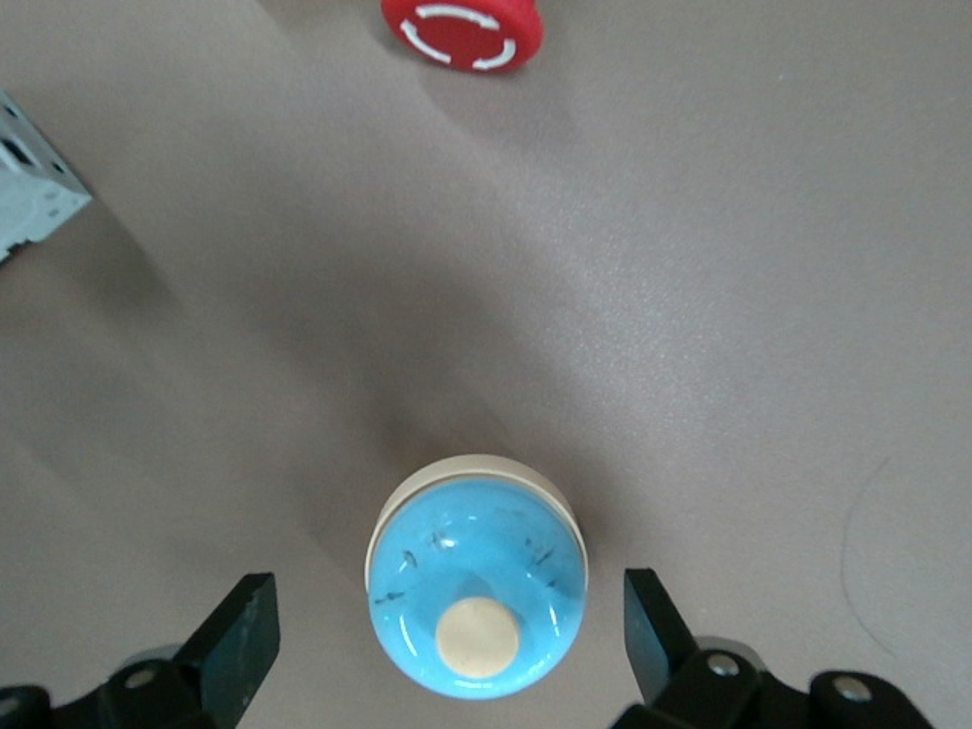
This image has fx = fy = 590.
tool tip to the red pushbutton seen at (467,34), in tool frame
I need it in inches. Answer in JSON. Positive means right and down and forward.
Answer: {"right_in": 0.2, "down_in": -5.5, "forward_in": -0.4}
